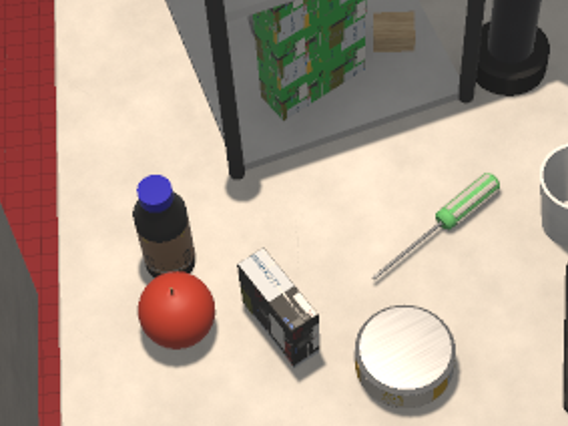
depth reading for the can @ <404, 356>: 123 cm
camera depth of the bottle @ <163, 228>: 124 cm
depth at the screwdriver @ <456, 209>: 132 cm
